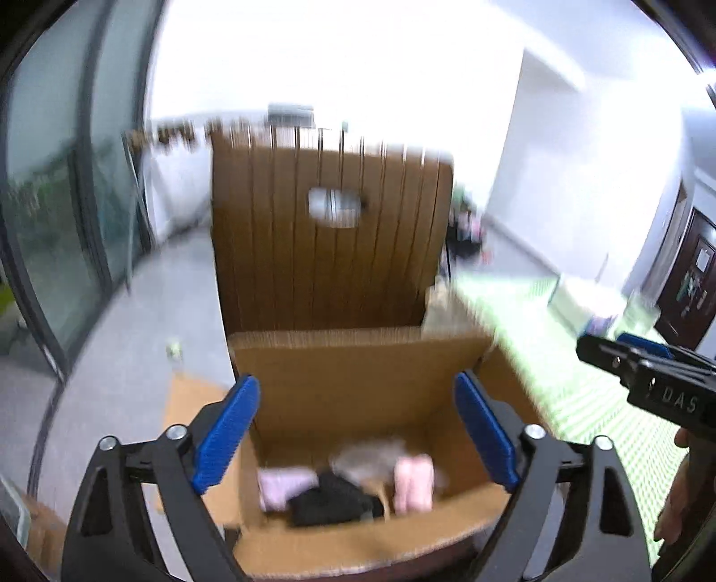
1. Which of these is closer to the viewer: pixel [534, 131] or pixel [321, 198]?
pixel [321, 198]
2. Compare the depth of pixel [148, 224] and the point at [334, 499]. Which is farther?
pixel [148, 224]
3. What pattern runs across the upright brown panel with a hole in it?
Vertical lines or creases
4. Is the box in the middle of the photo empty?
No, there are several soft-looking items inside it.
5. For this image, determine the depth of the pale lilac cloth at [284, 486]. (in cm) Just the number.
29.5
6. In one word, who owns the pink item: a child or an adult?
Can't tell; the photo doesn't show who owns it.
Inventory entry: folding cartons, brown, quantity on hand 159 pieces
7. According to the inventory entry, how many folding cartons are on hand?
159 pieces
8. Give me the range from the camera to the cardboard box at [358, 394]. (in cm) Just the number.
32.0
